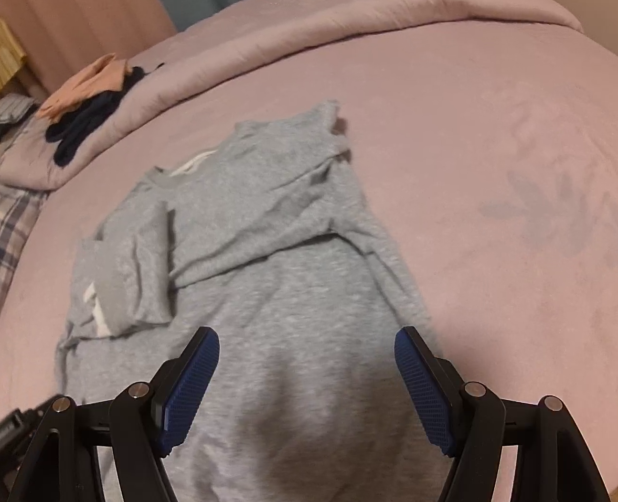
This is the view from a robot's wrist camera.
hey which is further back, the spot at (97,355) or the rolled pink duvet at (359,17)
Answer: The rolled pink duvet at (359,17)
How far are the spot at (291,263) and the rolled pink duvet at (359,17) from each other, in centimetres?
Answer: 51.1 cm
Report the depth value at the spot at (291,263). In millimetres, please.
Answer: 225 mm
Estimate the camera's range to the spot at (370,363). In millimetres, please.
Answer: 163 mm
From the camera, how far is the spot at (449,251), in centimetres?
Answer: 18.9 cm
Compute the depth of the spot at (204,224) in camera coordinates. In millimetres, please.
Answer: 286 mm
